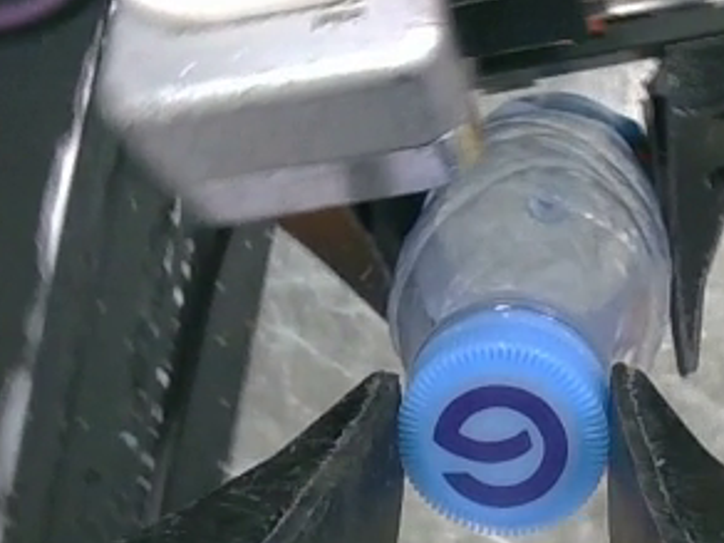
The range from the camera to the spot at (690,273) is 0.21 m.
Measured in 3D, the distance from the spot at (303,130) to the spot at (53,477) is 0.40 m.
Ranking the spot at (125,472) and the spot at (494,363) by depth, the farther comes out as the spot at (125,472).
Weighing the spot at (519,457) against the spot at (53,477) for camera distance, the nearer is the spot at (519,457).
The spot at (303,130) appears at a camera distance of 0.12 m.
